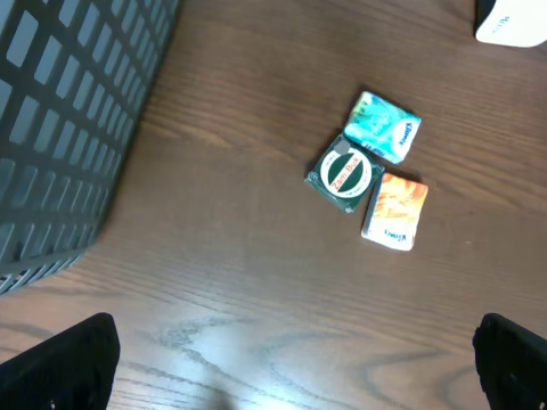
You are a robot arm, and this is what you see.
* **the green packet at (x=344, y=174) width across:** 2.5 inches
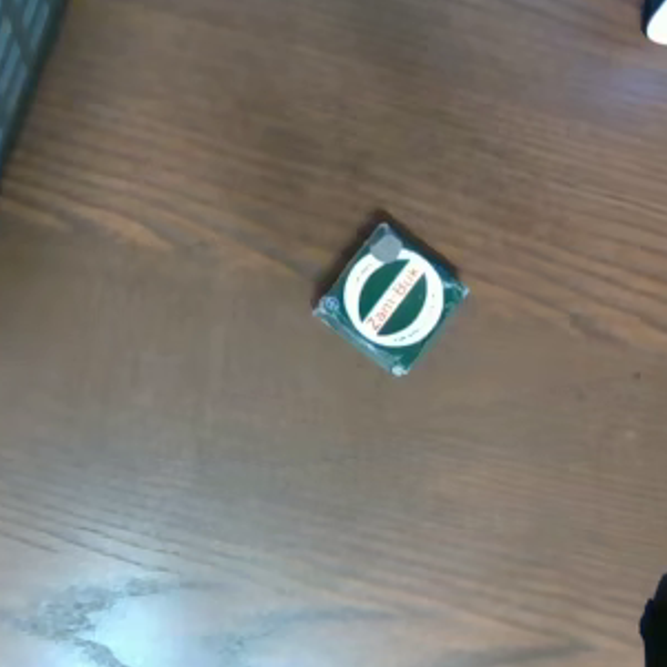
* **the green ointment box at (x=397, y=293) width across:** 2.6 inches
